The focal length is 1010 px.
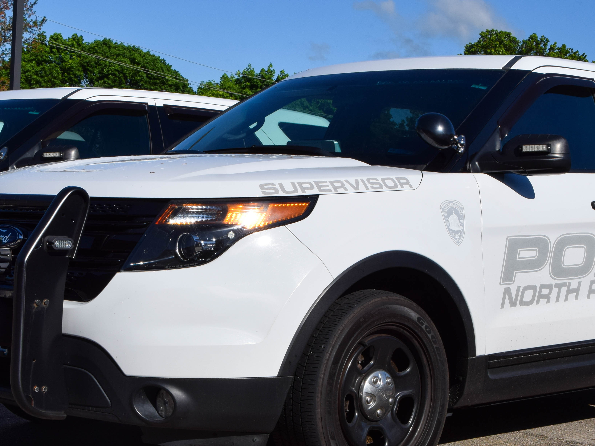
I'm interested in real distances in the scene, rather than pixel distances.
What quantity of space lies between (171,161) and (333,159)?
0.68 metres

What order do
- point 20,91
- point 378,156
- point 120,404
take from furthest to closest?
1. point 20,91
2. point 378,156
3. point 120,404

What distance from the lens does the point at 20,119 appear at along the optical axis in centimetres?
725

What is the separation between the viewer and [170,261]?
3.47 meters

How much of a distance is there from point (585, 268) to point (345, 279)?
1520 millimetres

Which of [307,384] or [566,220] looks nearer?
[307,384]

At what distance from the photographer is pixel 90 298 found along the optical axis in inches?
139

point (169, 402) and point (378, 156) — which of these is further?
point (378, 156)

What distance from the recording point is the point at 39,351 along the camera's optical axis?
3.49 metres

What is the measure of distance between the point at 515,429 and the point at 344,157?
201 centimetres

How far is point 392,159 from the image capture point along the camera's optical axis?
4.34 meters

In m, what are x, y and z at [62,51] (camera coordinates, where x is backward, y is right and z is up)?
(-66.17, -15.21, 11.11)

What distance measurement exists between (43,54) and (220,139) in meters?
62.8

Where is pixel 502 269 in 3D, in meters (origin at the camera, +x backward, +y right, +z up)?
(-4.34, 0.89, -0.20)

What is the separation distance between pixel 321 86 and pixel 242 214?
6.03 feet

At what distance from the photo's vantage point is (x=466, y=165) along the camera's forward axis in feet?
14.1

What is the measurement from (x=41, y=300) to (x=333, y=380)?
1.08 metres

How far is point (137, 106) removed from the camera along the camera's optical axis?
25.5 feet

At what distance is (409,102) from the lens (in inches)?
188

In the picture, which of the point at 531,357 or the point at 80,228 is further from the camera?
the point at 531,357

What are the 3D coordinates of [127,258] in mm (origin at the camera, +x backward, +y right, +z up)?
(-3499, -582, -121)

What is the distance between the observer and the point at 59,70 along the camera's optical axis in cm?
6485

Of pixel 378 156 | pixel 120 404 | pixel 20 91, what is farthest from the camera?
pixel 20 91
